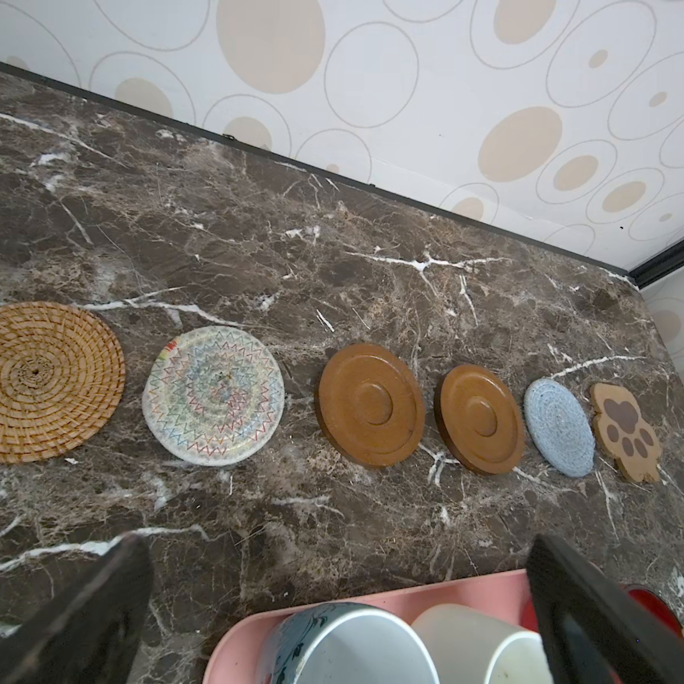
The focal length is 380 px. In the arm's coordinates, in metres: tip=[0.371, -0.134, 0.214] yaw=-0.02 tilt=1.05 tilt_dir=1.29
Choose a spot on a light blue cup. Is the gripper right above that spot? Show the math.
Light blue cup: pixel (302, 656)
Spot straight below the gripper: (213, 577)
Gap right in the image ≈ 0.027 m
Gap up in the image ≈ -0.029 m
Image right, in the arm's axes = (cos(yaw), sin(yaw)) = (cos(-0.02), sin(-0.02)) = (1.000, -0.020)
Image up, in the arm's axes = (-sin(yaw), cos(yaw)) = (0.020, 1.000)
Move = gap right × image right + gap up × image up = 0.027 × (1.000, -0.020) + (-0.029) × (0.020, 1.000) = (0.026, -0.030) m
New position = tip + move = (0.371, -0.134) + (0.026, -0.030) = (0.397, -0.164) m
Distance to move = √(0.026² + (-0.030)²) = 0.040 m
Lined up (within 0.02 m)? 0.040 ≥ 0.02, so no
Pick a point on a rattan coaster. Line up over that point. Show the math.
Rattan coaster: pixel (24, 378)
Spot straight below the gripper: (213, 577)
Gap right in the image ≈ -0.138 m
Gap up in the image ≈ 0.107 m
Image right, in the arm's axes = (cos(yaw), sin(yaw)) = (cos(-0.02), sin(-0.02)) = (1.000, -0.020)
Image up, in the arm's axes = (-sin(yaw), cos(yaw)) = (0.020, 1.000)
Move = gap right × image right + gap up × image up = -0.138 × (1.000, -0.020) + 0.107 × (0.020, 1.000) = (-0.136, 0.110) m
New position = tip + move = (0.371, -0.134) + (-0.136, 0.110) = (0.235, -0.024) m
Distance to move = √((-0.136)² + 0.110²) = 0.175 m
Lined up to begin with (within 0.02 m)? 0.175 ≥ 0.02, so no
